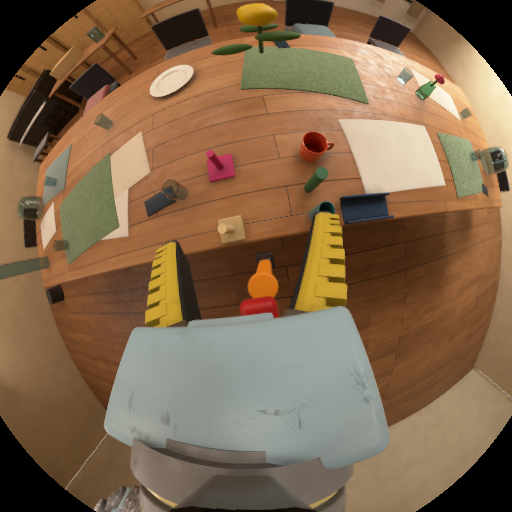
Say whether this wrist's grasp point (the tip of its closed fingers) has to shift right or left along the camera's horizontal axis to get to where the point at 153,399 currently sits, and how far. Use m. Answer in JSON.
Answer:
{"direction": "left", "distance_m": 0.020}

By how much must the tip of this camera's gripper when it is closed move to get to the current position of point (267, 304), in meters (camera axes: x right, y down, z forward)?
(0.021, 0.066, 0.059)

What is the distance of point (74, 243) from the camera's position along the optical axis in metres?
0.711

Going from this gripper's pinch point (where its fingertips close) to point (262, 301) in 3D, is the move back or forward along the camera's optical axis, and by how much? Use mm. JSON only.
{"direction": "forward", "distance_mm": 63}

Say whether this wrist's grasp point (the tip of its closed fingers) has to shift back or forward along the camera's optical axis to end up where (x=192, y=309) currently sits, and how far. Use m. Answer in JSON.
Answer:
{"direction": "back", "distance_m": 0.050}

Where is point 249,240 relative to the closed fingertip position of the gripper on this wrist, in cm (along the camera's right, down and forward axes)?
(-1.5, -4.3, 50.7)

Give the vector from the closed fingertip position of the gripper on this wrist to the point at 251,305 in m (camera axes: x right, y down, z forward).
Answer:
(0.003, 0.068, 0.062)

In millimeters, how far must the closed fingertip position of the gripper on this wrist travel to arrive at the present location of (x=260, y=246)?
1290

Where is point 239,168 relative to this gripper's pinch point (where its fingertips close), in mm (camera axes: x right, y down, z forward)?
(-53, -310, 475)

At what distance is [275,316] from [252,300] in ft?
0.108

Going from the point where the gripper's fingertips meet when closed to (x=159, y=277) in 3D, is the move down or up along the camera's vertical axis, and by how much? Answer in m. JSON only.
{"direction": "down", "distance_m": 0.025}

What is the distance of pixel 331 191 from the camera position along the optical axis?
1.975ft

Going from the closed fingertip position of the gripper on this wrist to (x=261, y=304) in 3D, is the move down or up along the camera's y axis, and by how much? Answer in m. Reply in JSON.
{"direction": "down", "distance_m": 0.067}

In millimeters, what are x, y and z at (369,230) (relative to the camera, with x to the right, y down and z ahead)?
(976, -219, 1344)

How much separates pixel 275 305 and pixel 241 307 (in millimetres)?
39

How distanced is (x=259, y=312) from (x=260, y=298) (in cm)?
1.8

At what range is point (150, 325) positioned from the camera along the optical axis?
72 millimetres

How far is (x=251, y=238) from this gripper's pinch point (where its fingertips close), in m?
0.508

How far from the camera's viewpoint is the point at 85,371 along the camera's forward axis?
198.7cm

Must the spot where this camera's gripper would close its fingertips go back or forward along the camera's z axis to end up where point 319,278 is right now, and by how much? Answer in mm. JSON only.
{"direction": "back", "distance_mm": 66}
